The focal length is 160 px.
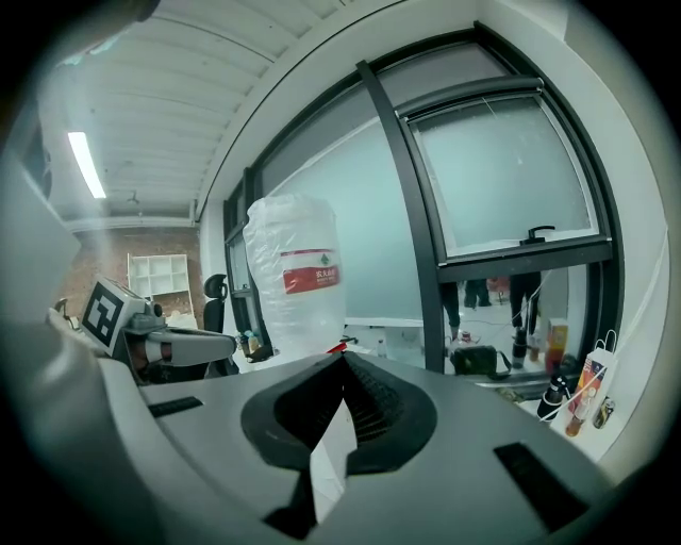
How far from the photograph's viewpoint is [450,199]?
2.034 ft

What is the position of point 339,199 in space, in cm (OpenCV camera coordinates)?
(-2.6, -46.5, 97.1)

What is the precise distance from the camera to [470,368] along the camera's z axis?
0.716 meters

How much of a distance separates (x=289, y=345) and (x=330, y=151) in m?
1.210

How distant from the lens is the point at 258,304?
1652 mm

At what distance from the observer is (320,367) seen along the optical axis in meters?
0.085

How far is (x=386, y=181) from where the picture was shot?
781mm

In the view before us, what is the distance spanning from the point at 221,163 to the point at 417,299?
2555 millimetres

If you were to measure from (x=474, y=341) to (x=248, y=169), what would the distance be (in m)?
2.728

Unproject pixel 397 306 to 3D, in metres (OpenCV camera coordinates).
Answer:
(0.284, 0.179, 0.821)

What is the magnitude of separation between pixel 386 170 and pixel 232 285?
2533mm

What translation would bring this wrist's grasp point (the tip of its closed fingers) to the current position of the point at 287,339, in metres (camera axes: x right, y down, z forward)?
(-0.138, 0.118, 0.277)

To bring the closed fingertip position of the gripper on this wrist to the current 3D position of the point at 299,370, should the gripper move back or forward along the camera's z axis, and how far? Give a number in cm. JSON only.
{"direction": "back", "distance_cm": 2.8}

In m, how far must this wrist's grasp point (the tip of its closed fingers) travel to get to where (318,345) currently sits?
0.343

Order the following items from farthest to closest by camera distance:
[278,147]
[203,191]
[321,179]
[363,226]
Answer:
[203,191] → [278,147] → [321,179] → [363,226]

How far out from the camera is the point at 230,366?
3.190 ft

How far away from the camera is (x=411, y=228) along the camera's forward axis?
0.667 metres

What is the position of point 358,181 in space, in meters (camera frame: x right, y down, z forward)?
(0.083, -0.545, 0.883)

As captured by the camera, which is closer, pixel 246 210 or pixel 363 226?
pixel 363 226

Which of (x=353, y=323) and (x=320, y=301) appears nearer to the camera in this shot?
(x=320, y=301)

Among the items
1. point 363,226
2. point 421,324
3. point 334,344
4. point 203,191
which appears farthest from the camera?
point 203,191

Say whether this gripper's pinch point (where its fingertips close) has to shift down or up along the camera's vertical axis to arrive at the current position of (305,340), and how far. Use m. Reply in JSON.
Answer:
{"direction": "down", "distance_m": 0.124}

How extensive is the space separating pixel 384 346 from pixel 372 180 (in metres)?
1.037

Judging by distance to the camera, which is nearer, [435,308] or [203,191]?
[435,308]

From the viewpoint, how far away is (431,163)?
64.0 cm

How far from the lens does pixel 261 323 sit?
64.37 inches

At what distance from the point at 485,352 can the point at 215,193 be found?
3533 mm
